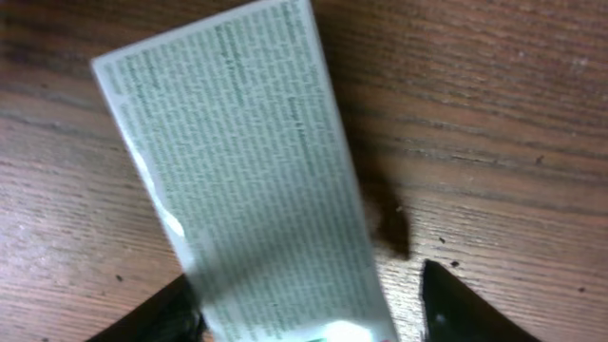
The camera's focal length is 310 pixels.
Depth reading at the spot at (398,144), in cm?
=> 9.8 cm
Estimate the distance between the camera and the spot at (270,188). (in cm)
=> 7.1 cm
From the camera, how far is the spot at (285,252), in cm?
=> 7.5 cm
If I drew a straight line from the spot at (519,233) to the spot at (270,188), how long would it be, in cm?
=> 8.8 cm
